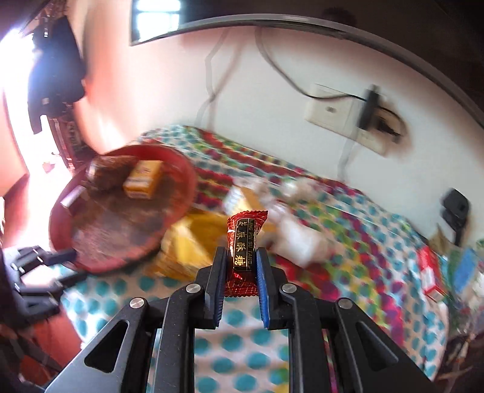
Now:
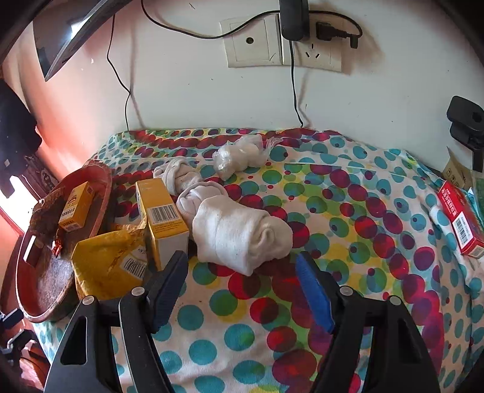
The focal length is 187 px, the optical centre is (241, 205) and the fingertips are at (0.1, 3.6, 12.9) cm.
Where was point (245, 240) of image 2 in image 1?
[311, 245]
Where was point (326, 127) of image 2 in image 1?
[356, 186]
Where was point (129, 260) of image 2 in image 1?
[224, 240]
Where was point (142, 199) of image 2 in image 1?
[248, 201]
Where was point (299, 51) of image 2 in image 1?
[358, 131]
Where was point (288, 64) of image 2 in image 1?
[347, 136]
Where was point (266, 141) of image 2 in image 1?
[315, 184]
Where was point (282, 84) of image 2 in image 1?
[336, 146]
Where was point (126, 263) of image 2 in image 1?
[222, 242]
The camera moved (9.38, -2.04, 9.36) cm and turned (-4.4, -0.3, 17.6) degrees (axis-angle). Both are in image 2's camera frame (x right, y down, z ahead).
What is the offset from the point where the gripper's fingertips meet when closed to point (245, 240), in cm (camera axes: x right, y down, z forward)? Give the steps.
Match in image 1: (311, 245)
Lens distortion: too large to triangulate
Estimated depth ≈ 12.5 cm
Right of the camera = (x - centre x) · depth / focal length = (245 - 241) · 12.5 / 187 = 0.3 cm
Down from the camera = (y - centre y) · depth / focal length = (240 - 205) · 12.5 / 187 = 2.3 cm
From the fingertips = (right, down, depth) - fingertips = (0.3, 2.3, 12.5) - (0.1, 3.6, 12.9) = (0.2, -1.3, -0.4) cm
Would closing now pinch that exact spot? maybe
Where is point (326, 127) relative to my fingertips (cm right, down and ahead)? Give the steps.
Match in image 1: (356, 186)
Lens distortion: too large to triangulate
Estimated depth ≈ 26.3 cm
Right of the camera ≈ 13.9 cm
Down from the camera ≈ -12.9 cm
From the fingertips = (right, down, depth) - fingertips = (13.9, -12.9, 26.3) - (0.1, 3.6, 12.9) = (13.8, -16.5, 13.4) cm
Would closing now pinch that exact spot? no
